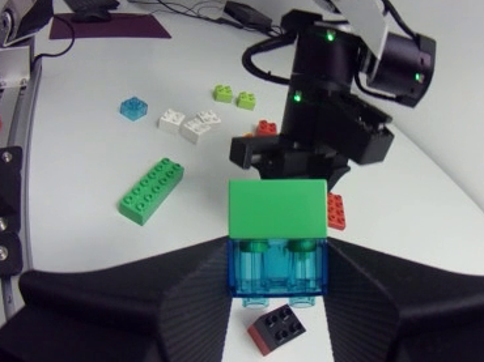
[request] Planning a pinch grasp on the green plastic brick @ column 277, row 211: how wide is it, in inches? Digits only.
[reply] 0.7
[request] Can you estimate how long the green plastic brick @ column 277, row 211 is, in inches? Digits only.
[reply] 1.2
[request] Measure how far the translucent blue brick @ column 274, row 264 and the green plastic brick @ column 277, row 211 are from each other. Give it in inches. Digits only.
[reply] 0.7
